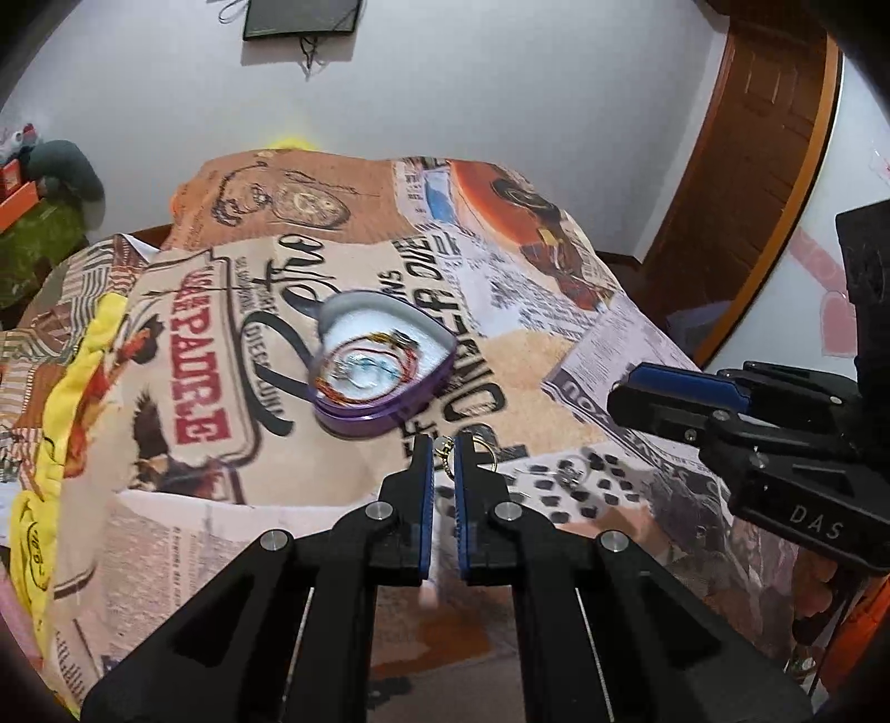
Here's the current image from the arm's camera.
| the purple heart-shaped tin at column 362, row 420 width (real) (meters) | 0.090 |
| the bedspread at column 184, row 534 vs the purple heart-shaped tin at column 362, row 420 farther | purple heart-shaped tin |
